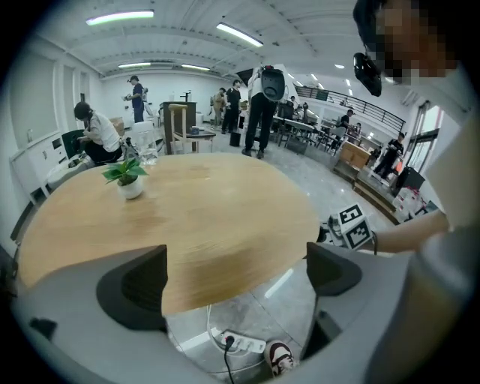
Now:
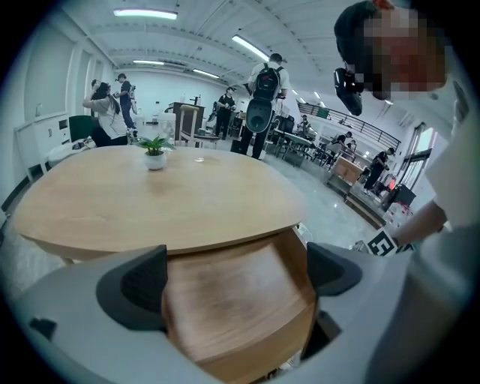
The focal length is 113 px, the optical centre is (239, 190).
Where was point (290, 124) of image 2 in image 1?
[290, 109]
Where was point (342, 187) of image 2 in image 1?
[349, 173]
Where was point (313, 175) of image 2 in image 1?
[319, 161]
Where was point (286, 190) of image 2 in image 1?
[292, 201]
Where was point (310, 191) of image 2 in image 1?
[316, 180]
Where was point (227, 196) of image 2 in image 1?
[217, 229]
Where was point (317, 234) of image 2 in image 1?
hidden
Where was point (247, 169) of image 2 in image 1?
[244, 176]
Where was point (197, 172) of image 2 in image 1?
[182, 193]
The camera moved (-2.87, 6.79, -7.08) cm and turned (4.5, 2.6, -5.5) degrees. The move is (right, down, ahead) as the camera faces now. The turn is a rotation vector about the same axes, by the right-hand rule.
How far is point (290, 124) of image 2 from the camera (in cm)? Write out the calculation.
In image 1: (290, 109)
Lens distortion: too large to triangulate
Estimated depth ≈ 343.9 cm
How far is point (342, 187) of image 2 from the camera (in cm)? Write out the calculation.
In image 1: (349, 173)
Lens distortion: too large to triangulate
Estimated depth ≈ 212.2 cm
